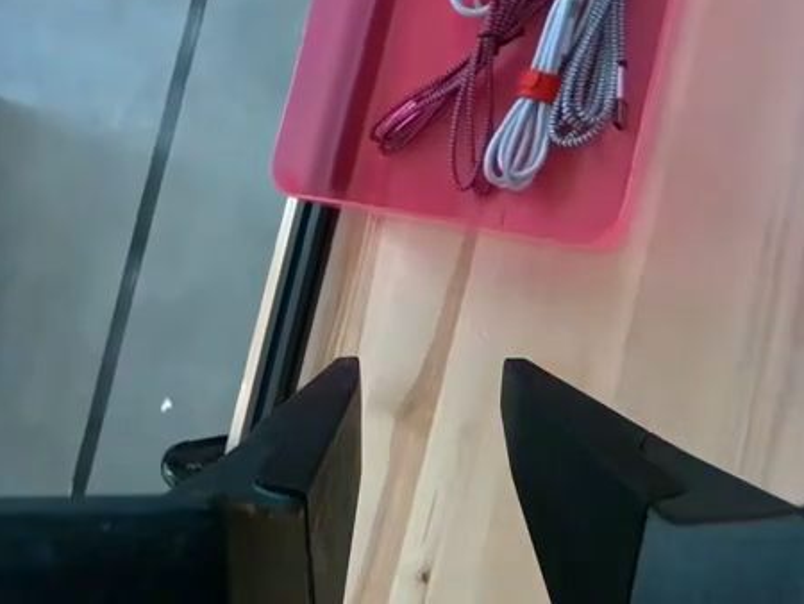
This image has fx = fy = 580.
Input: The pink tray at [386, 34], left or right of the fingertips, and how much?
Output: left: 0.016 meters
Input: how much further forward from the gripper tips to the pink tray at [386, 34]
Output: 0.297 meters
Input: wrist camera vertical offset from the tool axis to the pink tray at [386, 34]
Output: up: 0.081 meters
